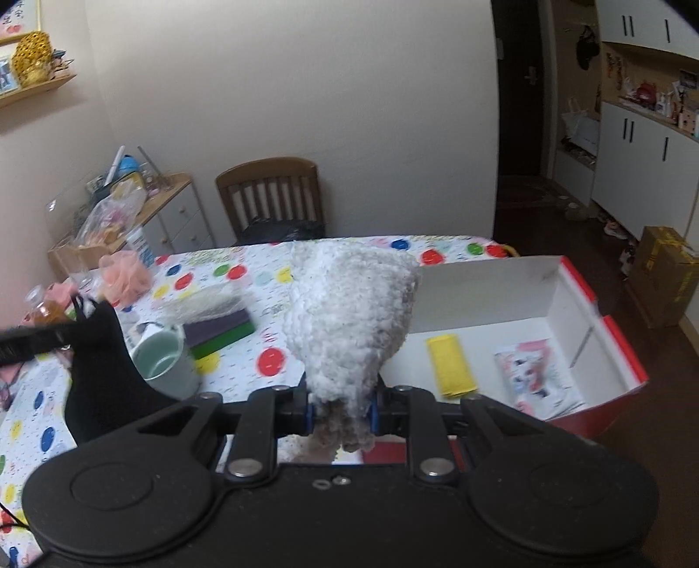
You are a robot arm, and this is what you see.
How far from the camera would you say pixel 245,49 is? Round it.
0.91 metres.
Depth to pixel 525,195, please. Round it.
2.33 metres.
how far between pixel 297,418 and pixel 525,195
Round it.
2.87 metres.
